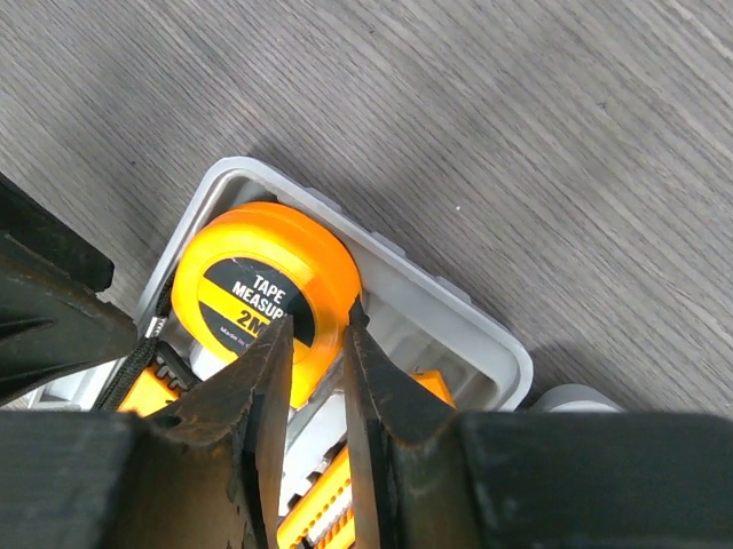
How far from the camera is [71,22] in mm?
173

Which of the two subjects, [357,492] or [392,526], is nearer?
[392,526]

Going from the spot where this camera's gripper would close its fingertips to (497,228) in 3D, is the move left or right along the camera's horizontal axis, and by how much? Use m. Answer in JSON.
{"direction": "right", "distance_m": 0.058}

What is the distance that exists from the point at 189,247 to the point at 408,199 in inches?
2.89

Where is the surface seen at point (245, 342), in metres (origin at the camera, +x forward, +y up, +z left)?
(0.157, -0.022, 0.039)

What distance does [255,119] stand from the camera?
171mm

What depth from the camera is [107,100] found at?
0.585ft

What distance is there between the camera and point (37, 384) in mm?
140

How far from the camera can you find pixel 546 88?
0.154 m

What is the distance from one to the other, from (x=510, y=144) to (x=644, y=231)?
1.93 inches

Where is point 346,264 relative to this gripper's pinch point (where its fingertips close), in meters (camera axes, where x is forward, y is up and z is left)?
(0.001, 0.020, -0.009)

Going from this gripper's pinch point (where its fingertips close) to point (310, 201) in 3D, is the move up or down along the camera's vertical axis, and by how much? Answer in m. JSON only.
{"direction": "up", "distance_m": 0.040}

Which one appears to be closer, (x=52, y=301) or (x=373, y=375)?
(x=373, y=375)

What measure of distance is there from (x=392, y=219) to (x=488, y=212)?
3.2cm

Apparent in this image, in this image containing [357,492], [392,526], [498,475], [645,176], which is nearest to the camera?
[498,475]

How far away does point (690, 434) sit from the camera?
0.035 metres

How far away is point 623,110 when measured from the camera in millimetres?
152

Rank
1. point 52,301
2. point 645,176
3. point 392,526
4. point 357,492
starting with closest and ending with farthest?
point 392,526
point 357,492
point 52,301
point 645,176

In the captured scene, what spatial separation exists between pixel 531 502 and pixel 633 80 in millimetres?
153

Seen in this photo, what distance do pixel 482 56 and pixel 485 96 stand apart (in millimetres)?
12

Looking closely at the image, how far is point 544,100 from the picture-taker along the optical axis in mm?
155

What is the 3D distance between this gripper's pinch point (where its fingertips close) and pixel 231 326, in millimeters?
29

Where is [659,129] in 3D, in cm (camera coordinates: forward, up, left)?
(15.2, 4.3, -8.5)

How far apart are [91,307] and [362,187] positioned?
0.310 ft

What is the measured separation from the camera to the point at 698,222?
0.156 meters

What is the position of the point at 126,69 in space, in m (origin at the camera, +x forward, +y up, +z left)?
(0.174, 0.076, 0.088)

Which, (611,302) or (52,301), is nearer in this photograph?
(52,301)
